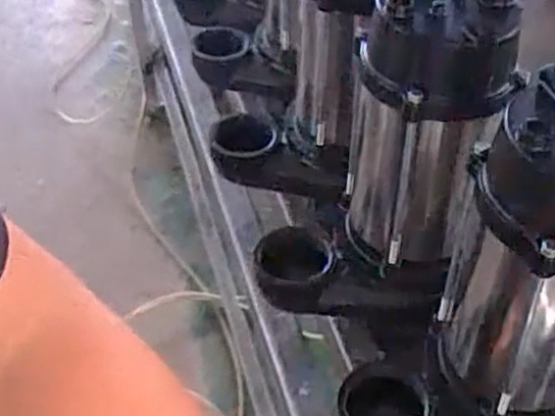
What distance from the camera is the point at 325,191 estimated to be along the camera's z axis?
79.8cm

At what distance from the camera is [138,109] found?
91.55 inches

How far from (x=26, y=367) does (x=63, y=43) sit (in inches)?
103.27

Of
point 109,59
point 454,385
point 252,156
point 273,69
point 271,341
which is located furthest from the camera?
point 109,59

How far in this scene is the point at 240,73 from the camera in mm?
939

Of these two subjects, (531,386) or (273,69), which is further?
(273,69)

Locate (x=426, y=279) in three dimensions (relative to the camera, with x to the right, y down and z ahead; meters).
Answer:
(0.133, 0.064, 0.644)

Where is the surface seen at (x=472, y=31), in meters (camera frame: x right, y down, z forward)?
(0.137, -0.124, 0.495)

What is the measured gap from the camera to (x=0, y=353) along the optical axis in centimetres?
32.6

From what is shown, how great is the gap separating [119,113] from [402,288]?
6.076 ft

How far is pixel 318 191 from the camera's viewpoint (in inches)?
30.71

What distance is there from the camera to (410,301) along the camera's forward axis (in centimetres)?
65.1

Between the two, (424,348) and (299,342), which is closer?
(424,348)

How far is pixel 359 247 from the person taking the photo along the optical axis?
677mm

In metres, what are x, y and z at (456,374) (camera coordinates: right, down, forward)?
(0.144, 0.134, 0.583)

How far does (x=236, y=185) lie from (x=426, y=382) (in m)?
0.331

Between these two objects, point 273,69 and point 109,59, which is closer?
point 273,69

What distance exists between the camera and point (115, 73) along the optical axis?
8.518 feet

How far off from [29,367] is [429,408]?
33.6cm

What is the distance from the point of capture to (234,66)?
0.934 m

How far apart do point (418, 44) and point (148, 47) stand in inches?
69.58

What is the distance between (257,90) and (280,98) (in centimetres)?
4.1

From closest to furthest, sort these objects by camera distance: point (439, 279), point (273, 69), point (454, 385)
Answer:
point (454, 385), point (439, 279), point (273, 69)
